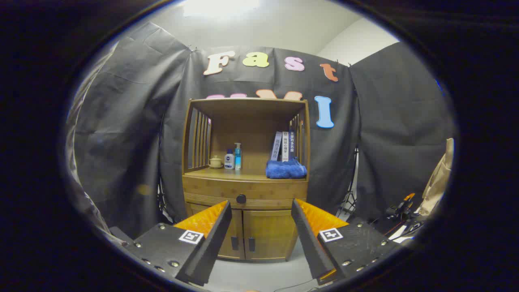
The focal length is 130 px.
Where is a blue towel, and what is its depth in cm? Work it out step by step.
Pixel: (289, 169)
Edges: (265, 169), (305, 168)
Size in pixels = √((305 − 265)² + (169 − 168)²) = 40 px
True size ≈ 16.4 cm
Depth = focal length × true size / size in pixels = 130 × 16.4 / 40 = 53.3 cm
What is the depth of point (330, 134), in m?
0.943
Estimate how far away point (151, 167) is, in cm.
68.6
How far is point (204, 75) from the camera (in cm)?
82.7
